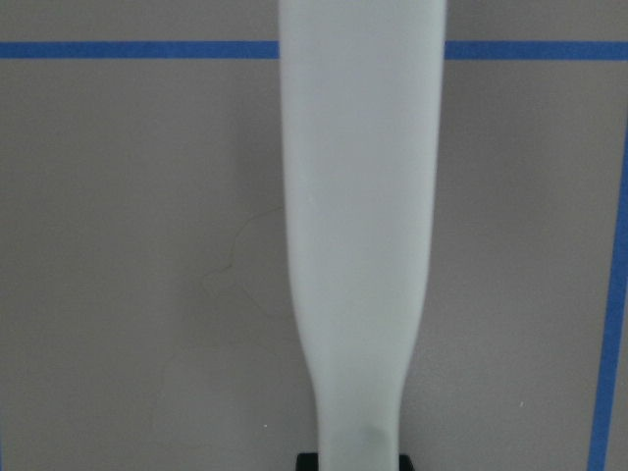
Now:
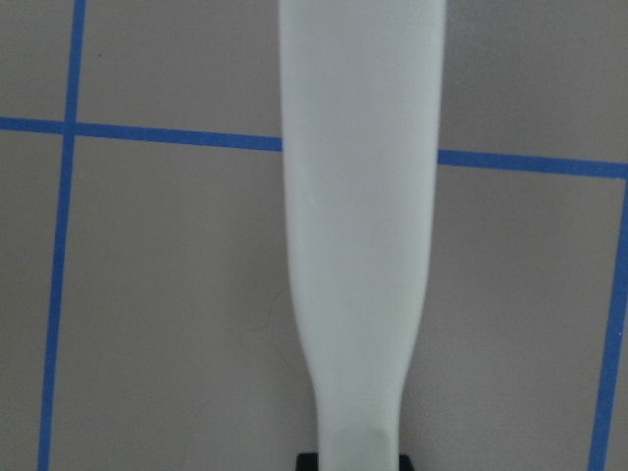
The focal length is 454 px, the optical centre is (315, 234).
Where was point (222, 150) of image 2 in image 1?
[159, 62]
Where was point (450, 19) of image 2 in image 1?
out of view
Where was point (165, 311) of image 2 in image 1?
[111, 259]
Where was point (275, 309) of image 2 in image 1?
[238, 246]
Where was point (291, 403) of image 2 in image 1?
[266, 350]
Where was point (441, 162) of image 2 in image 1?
hidden
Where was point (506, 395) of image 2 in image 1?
[505, 320]
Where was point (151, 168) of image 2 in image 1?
[77, 90]
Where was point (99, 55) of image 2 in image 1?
out of view
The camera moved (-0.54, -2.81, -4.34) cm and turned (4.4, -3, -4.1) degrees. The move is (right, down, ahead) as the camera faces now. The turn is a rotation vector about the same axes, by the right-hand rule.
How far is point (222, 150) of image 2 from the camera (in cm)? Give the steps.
In image 1: (159, 62)
Lens distortion: small
Corrected for the turn = (159, 62) rotated by (-4.4, 3, 4.1) degrees = (200, 94)
Parallax in y = 94 - 150 = -56 px
Pixels from centre = 94 - 234 = -140 px
Depth = (focal length * move down - pixels from centre * move ahead) / parallax = (454 * (-2.81) - (-140) * (-4.34)) / (-56) = (-1275.74 - 607.6) / (-56) = -1883.34 / (-56) = 33.6 cm
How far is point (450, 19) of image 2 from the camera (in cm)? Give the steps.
In image 1: out of view, so can't triangulate
Depth by eye ≈ 30.1 cm
